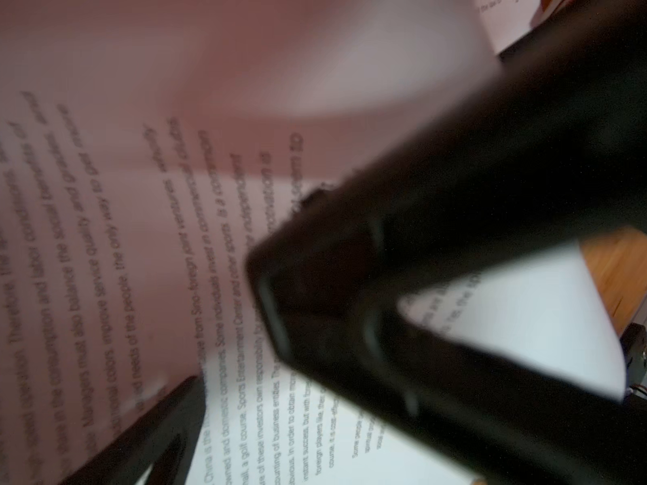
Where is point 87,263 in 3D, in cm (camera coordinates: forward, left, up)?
(7.8, 6.6, -0.5)

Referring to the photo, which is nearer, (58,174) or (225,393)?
(58,174)

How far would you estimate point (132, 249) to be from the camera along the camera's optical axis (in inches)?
3.21

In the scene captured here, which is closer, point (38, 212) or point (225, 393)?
point (38, 212)

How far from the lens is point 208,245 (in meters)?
0.090

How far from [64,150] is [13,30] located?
2.6 centimetres

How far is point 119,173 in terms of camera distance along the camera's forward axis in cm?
7.7

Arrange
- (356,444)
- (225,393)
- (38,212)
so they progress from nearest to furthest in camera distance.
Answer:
(38,212) < (225,393) < (356,444)

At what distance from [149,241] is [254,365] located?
5.3cm

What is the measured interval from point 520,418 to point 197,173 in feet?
0.312

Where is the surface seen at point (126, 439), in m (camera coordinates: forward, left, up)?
(0.069, 0.048, -0.045)

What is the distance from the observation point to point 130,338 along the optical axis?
0.085 metres

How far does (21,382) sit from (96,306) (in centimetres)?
2.4

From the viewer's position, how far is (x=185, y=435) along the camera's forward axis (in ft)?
0.270

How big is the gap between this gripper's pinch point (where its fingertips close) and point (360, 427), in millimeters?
43

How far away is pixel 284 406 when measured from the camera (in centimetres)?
10.7

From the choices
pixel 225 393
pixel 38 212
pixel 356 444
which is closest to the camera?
pixel 38 212

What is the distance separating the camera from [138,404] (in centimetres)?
8.8

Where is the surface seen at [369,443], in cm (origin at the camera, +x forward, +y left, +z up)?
(12.8, -2.2, -8.7)

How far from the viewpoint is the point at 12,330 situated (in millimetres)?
74

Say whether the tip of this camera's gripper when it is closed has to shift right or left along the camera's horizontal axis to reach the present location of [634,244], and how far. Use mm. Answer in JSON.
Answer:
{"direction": "right", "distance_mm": 289}

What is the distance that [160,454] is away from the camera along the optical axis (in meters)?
0.072

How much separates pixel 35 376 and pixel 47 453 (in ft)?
0.070

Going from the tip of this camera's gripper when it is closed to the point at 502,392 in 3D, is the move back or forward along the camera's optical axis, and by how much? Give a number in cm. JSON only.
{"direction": "back", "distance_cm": 4.7}

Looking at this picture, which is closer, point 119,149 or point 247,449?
point 119,149

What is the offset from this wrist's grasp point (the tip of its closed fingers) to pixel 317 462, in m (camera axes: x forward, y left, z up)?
(0.023, 0.004, -0.040)
